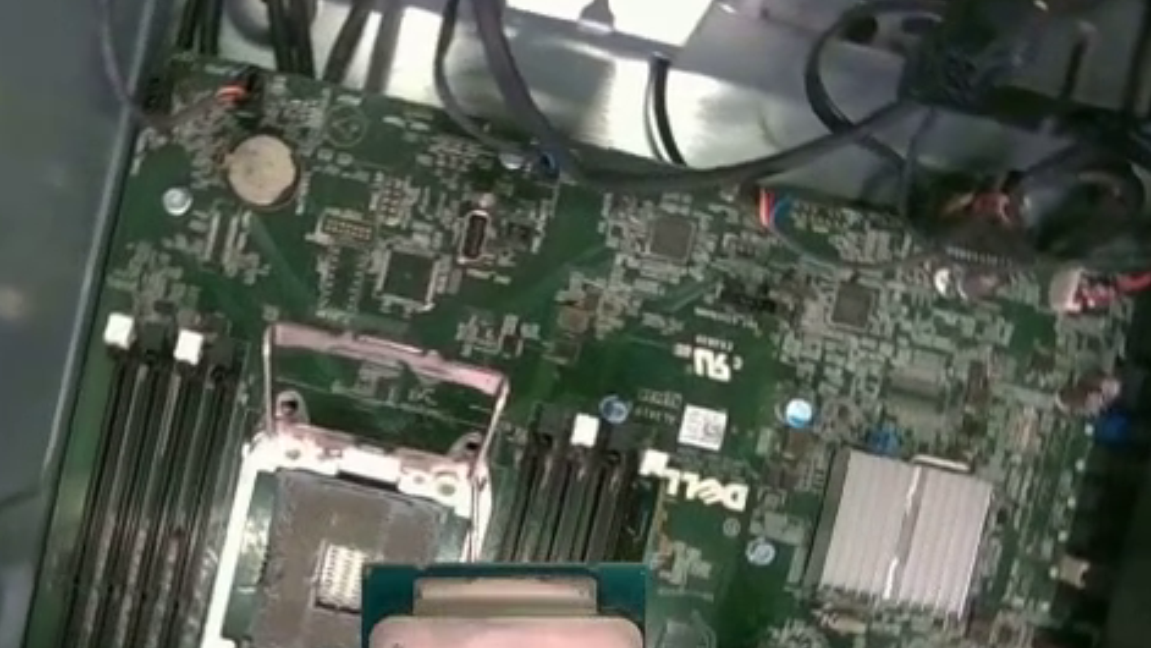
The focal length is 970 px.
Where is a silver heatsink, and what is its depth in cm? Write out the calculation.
Location: (900, 544)
Edge pixels: (830, 517), (978, 550)
Size in the image = sqrt((978 - 830)^2 + (550 - 517)^2) = 152 px
Actual size ≈ 4.6 cm
Distance = focal length * actual size / size in the image = 970 * 4.6 / 152 = 29.4 cm
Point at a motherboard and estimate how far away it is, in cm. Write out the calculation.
Location: (736, 394)
Edge pixels: (75, 407), (1048, 602)
Size in the image = sqrt((1048 - 75)^2 + (602 - 407)^2) = 992 px
Actual size ≈ 30.3 cm
Distance = focal length * actual size / size in the image = 970 * 30.3 / 992 = 29.6 cm
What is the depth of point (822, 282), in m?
0.292
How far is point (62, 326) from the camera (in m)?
0.274
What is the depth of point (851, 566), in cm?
28.4
